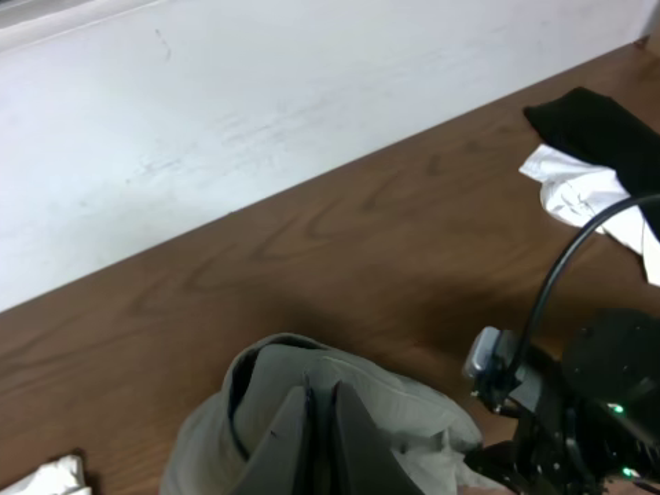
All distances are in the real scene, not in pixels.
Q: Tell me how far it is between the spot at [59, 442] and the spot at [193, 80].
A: 0.493 m
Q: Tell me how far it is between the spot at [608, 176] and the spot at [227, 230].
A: 0.606 m
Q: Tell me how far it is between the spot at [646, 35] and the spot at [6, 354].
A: 1.292 m
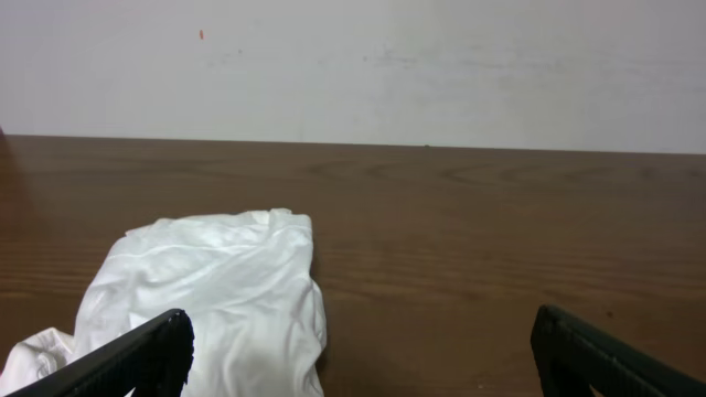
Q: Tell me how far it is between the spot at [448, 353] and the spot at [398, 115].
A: 0.415 m
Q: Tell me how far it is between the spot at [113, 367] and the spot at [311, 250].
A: 0.239 m
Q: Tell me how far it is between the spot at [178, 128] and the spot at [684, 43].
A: 0.825 m
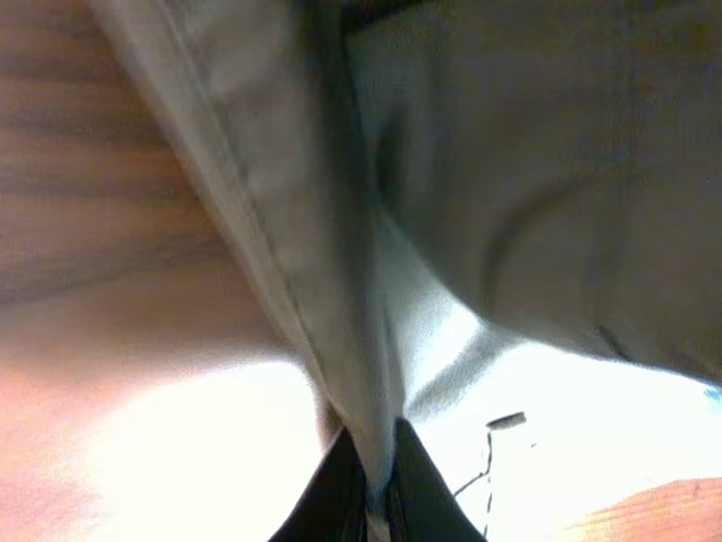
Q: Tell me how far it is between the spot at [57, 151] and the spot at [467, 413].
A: 0.105 m
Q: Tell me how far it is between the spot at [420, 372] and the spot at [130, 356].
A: 0.063 m
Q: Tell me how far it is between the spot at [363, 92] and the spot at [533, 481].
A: 0.117 m
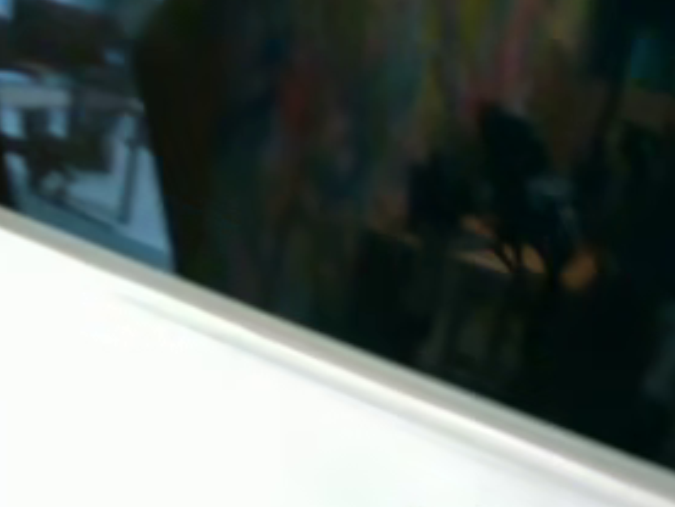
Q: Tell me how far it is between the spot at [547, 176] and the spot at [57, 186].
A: 0.539 m
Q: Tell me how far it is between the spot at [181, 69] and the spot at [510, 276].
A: 0.383 m
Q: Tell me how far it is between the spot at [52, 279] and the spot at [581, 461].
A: 0.575 m
